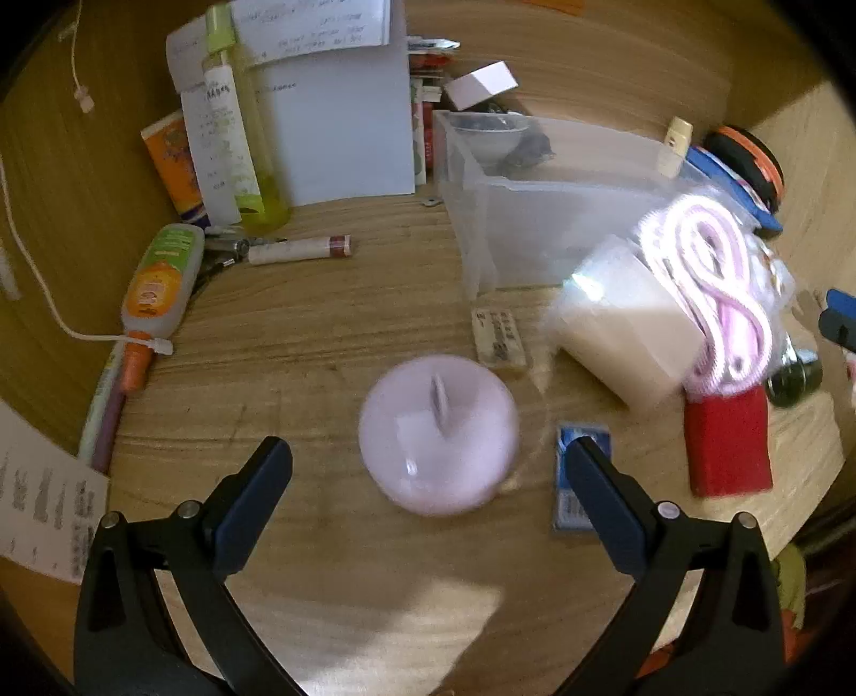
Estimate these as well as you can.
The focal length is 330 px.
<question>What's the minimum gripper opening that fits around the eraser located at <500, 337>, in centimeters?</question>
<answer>2.5 cm</answer>
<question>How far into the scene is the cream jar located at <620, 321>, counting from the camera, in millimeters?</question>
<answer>119 mm</answer>
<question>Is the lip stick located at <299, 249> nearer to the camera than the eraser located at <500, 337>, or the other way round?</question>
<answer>the eraser</answer>
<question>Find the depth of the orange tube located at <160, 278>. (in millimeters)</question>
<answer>181 mm</answer>
